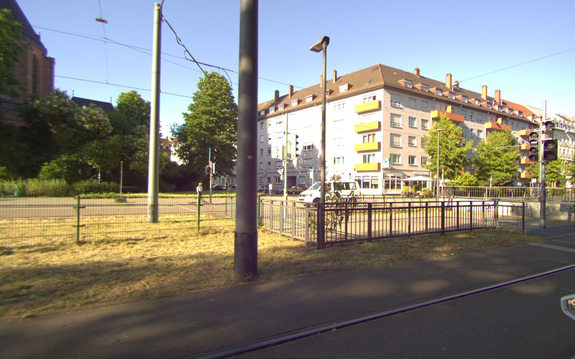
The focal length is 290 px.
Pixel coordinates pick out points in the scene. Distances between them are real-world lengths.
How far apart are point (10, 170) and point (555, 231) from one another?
1456 inches

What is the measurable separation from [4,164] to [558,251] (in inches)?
1483

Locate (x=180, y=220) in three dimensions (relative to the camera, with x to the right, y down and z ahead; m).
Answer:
(-2.87, 0.97, 7.74)

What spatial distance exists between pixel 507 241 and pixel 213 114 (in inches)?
1464

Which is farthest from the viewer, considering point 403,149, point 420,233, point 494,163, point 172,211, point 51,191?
point 403,149

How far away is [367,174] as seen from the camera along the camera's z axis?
44082mm

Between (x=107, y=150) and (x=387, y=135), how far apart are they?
115 ft

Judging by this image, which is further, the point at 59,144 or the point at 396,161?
the point at 396,161

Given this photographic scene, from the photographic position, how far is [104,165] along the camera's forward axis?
2942 centimetres

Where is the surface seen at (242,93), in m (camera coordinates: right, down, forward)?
(-0.70, -1.25, 4.36)

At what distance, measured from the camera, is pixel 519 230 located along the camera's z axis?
831 centimetres

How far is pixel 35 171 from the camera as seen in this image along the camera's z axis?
81.2 ft

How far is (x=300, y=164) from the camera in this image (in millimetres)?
54972

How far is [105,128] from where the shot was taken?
29.6m

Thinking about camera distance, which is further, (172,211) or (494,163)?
(494,163)

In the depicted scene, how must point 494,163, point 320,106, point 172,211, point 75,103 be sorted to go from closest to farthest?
1. point 320,106
2. point 172,211
3. point 75,103
4. point 494,163

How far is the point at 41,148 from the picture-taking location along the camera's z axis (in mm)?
28082

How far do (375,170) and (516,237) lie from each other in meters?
36.4

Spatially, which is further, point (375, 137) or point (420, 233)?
point (375, 137)

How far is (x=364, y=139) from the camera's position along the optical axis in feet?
147

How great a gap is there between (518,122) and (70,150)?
78.4m

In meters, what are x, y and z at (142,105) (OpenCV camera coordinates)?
(-31.89, -15.89, 63.75)

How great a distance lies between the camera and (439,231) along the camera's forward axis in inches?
295
